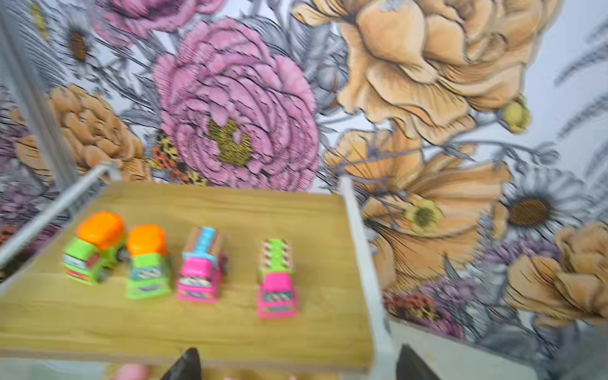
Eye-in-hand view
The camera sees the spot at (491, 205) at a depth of 43.3 centimeters.
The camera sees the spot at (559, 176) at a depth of 38.6 centimeters.
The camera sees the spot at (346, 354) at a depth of 18.8 centimeters.
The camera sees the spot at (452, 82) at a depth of 37.6 centimeters.
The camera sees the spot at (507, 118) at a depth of 37.5 centimeters.
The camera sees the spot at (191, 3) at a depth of 43.9 centimeters.
